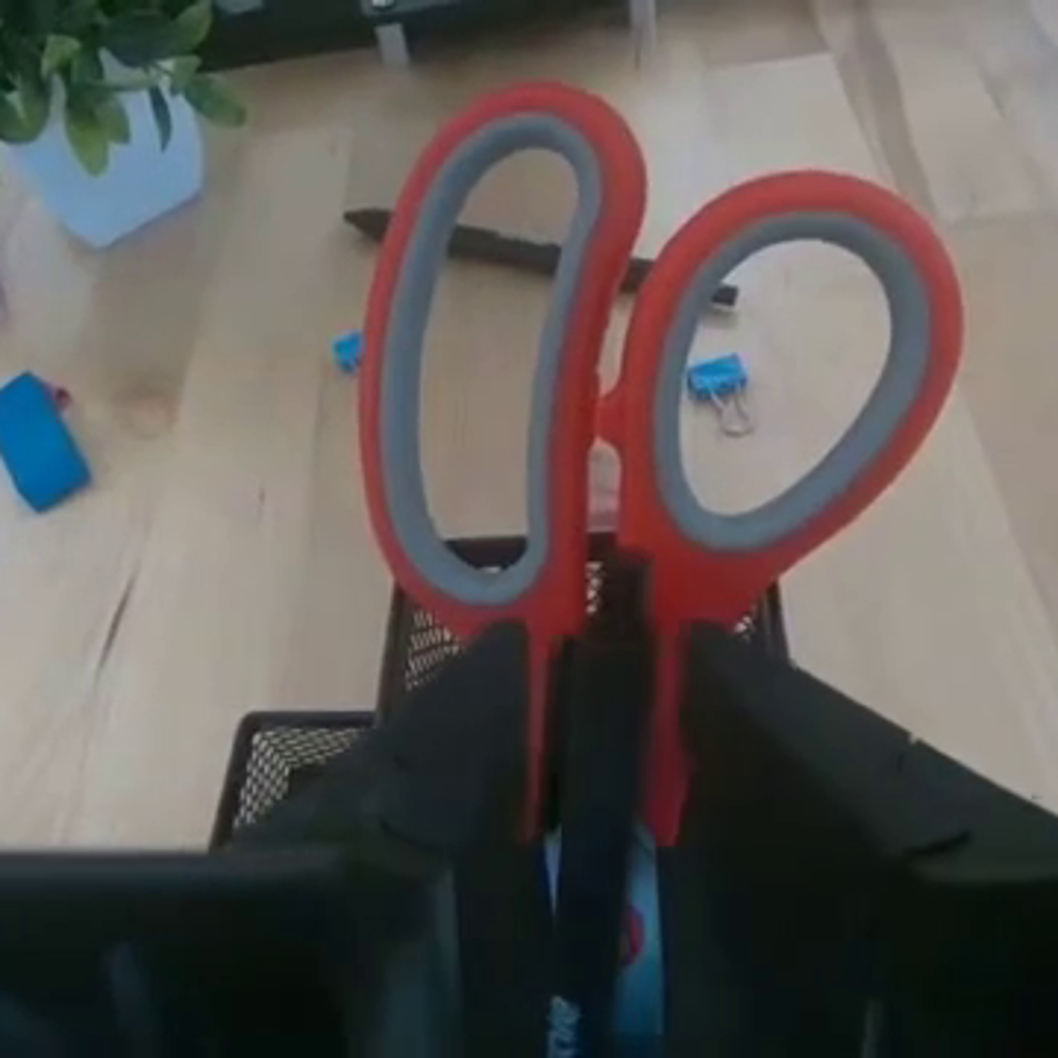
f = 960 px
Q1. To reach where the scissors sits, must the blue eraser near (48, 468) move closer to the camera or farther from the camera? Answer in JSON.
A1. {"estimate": "closer"}

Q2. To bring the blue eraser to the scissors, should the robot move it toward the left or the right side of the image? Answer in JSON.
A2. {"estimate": "right"}

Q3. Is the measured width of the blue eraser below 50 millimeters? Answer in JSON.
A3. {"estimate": true}

